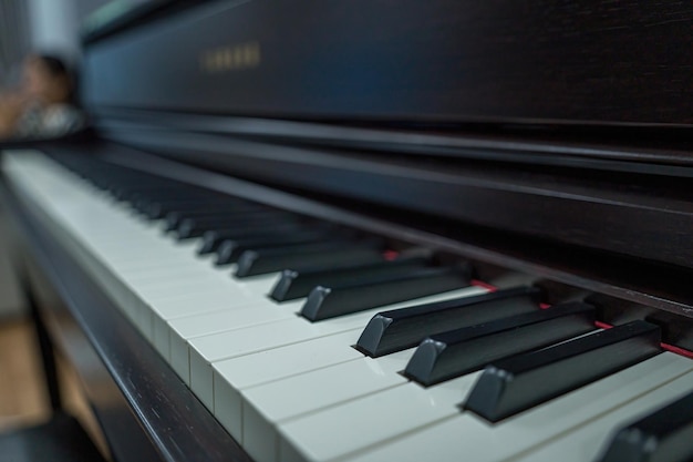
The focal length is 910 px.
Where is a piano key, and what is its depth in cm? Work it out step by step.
Location: (272, 340)
Endpoints: (190, 365), (463, 289)
Size in the image = sqrt((463 - 190)^2 + (365 - 289)^2) = 283 px
Real size ≈ 12.4 cm
Depth = focal length * real size / size in the image = 910 * 12.4 / 283 = 39.9 cm
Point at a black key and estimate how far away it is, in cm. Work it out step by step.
Location: (559, 370)
Endpoints: (464, 406), (659, 332)
Size in the image = sqrt((659 - 464)^2 + (406 - 332)^2) = 209 px
Real size ≈ 8.1 cm
Depth = focal length * real size / size in the image = 910 * 8.1 / 209 = 35.3 cm
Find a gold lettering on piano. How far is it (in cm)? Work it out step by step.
Location: (230, 58)
Endpoints: (199, 63), (260, 52)
Size in the image = sqrt((260 - 199)^2 + (63 - 52)^2) = 62 px
Real size ≈ 5.2 cm
Depth = focal length * real size / size in the image = 910 * 5.2 / 62 = 76.3 cm
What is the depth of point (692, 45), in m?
0.390
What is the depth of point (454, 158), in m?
0.532
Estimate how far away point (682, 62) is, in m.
0.395
